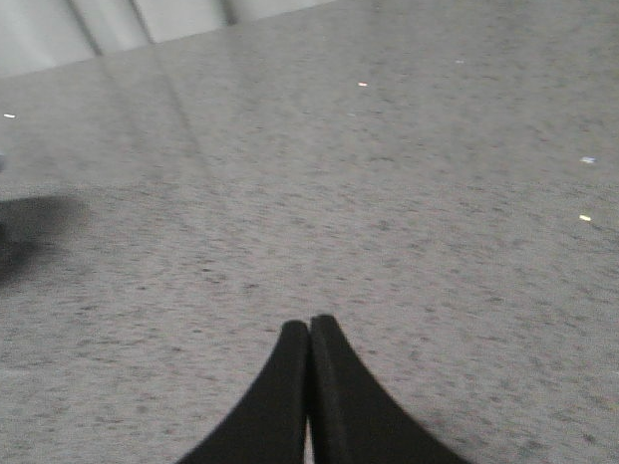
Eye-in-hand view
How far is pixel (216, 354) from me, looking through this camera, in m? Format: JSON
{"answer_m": 0.230}
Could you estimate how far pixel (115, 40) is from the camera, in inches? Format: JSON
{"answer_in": 23.1}
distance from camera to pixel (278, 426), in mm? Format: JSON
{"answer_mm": 73}
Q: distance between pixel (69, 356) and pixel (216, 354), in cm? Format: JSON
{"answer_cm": 8.3}
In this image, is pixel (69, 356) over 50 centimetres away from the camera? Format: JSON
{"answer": false}
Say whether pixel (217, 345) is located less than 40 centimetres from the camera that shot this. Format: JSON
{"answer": true}
